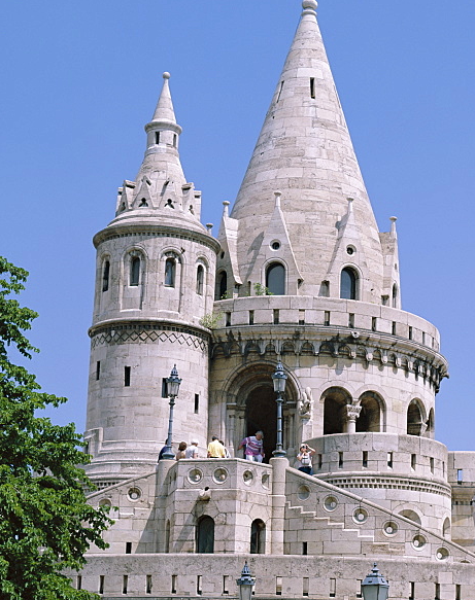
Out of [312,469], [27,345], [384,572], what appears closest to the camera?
[27,345]

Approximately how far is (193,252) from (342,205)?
26.9 feet

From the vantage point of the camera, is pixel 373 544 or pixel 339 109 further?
pixel 339 109

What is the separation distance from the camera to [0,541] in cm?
2328

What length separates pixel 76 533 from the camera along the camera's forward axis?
2548 centimetres

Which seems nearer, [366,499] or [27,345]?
[27,345]

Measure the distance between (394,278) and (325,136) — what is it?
606 centimetres

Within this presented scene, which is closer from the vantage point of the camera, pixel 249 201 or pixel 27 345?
pixel 27 345

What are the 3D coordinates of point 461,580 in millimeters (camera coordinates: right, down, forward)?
(5733, 7213, 35500)

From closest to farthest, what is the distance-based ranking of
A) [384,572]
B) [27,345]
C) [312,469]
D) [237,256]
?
[27,345] < [384,572] < [312,469] < [237,256]

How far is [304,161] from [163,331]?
10932 millimetres

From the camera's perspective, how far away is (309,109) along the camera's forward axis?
53.5 metres

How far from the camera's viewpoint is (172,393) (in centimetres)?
3878

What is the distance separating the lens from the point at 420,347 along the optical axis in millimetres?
48189

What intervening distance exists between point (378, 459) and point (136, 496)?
7630 millimetres

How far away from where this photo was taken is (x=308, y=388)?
46.1 metres

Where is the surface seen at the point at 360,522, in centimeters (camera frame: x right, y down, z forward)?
(325, 591, 3696)

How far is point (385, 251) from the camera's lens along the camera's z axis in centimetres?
5209

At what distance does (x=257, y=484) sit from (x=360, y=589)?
470 cm

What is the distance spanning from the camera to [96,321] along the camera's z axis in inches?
1783

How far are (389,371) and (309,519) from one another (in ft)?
35.6

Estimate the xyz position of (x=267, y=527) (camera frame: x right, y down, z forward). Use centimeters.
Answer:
(81, 622, 3808)

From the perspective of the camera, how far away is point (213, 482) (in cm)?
3783
